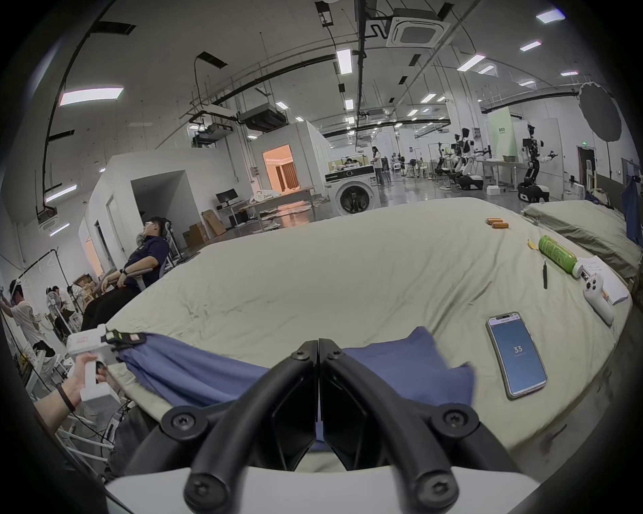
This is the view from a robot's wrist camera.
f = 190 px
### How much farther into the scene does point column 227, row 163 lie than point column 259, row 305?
roughly 5.63 m

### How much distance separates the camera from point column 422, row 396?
roughly 0.17 m

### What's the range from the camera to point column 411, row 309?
roughly 0.34 m

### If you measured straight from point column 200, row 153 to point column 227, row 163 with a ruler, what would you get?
roughly 1.25 m

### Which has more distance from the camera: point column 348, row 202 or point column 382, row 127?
point column 382, row 127

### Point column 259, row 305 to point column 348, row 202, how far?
roughly 2.02 m

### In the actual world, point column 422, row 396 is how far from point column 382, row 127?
roughly 8.76 m

